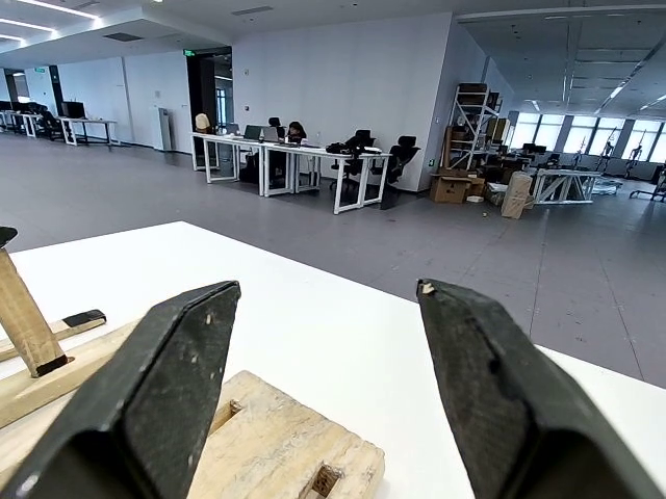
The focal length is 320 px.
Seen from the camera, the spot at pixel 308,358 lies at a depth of 13.4 inches.
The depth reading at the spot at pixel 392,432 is 10.4 inches.
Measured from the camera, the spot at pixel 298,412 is 9.6 inches away.
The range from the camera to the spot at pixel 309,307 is 17.2 inches.
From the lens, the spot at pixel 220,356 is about 3.5 inches away.
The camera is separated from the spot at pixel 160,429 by 2.4 inches.
